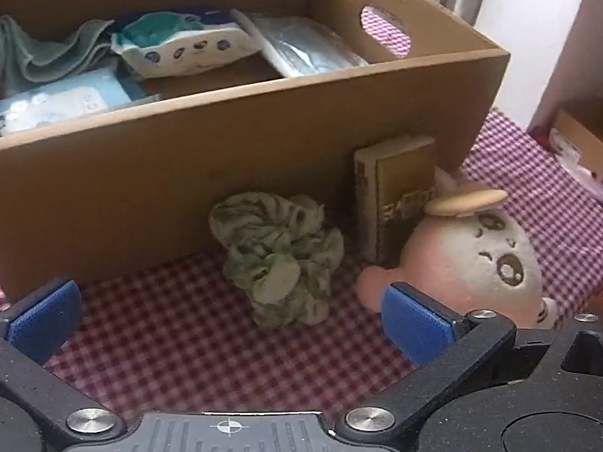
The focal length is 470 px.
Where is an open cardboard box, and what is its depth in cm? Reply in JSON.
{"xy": [230, 150], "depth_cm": 23.9}
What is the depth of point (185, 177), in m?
0.24
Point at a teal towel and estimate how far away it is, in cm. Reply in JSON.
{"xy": [42, 53], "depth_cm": 39.3}
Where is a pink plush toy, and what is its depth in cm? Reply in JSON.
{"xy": [475, 257], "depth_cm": 21.6}
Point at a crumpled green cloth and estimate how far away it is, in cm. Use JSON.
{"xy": [277, 250], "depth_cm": 23.8}
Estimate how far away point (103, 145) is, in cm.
20.5
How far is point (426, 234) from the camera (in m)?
0.24
